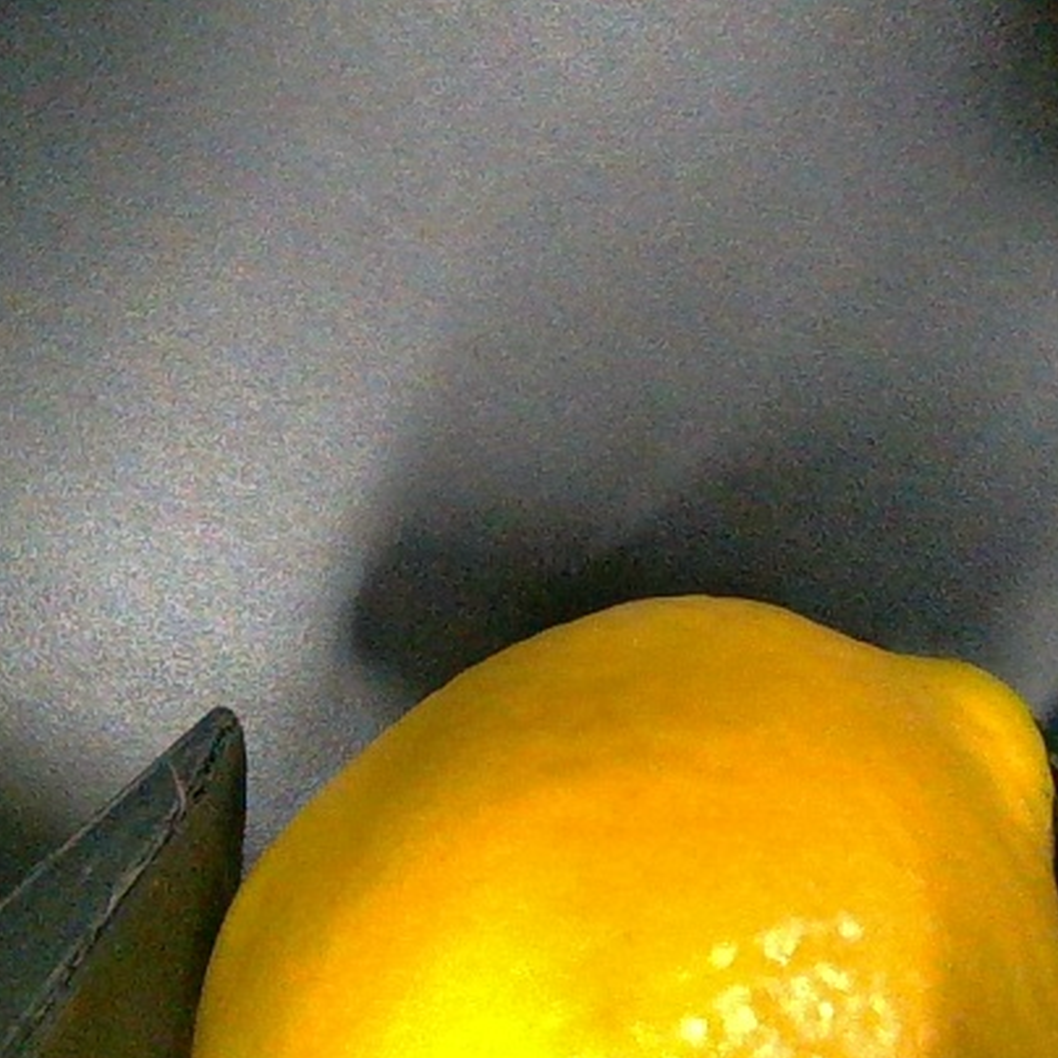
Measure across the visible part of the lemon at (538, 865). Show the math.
Real size ≈ 6.0 cm
Edge pixels: (257, 865), (1051, 865)
Size in pixels = 1051 − 257 = 794 px
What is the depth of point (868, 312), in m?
0.103
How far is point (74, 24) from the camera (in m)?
0.103
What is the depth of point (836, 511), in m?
0.109
